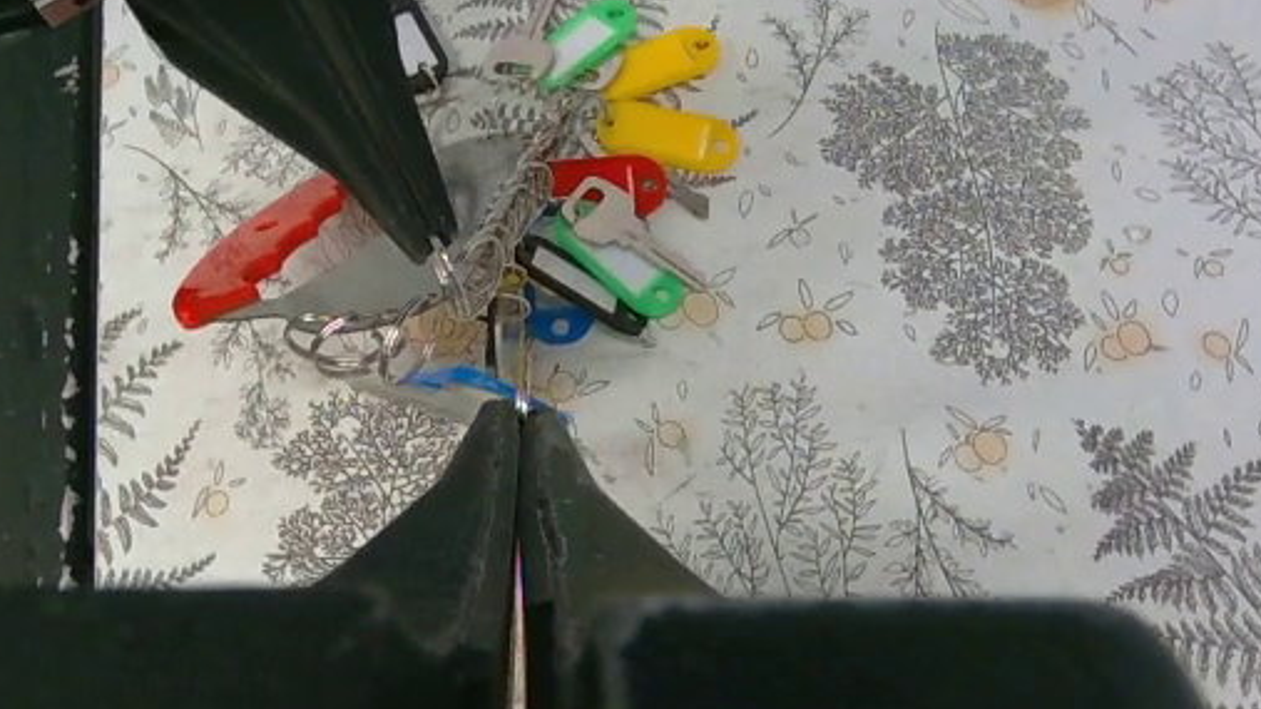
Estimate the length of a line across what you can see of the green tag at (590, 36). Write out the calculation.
True size ≈ 3.8 cm
Endpoints: (549, 68), (631, 7)
Apparent size = √((631 − 549)² + (68 − 7)²) = 102 px
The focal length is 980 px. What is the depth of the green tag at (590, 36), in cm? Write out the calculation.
Depth = focal length × true size / apparent size = 980 × 3.8 / 102 = 36.5 cm
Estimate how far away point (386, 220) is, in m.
0.20
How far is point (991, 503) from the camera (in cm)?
27.9
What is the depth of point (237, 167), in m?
0.34
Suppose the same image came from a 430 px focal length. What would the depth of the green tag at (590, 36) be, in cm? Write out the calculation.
Depth = focal length × true size / apparent size = 430 × 3.8 / 102 = 16.0 cm
